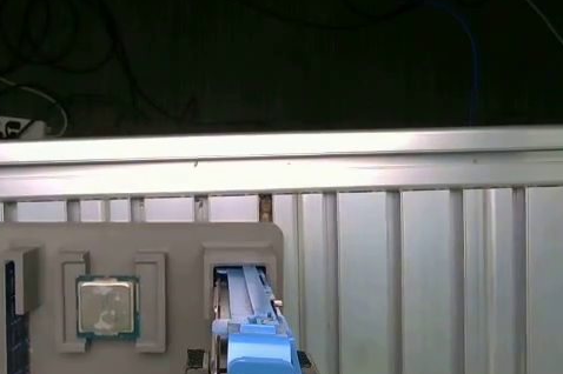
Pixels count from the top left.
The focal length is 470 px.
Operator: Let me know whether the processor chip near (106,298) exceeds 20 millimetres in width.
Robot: yes
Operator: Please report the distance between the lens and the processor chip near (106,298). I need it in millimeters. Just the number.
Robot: 271
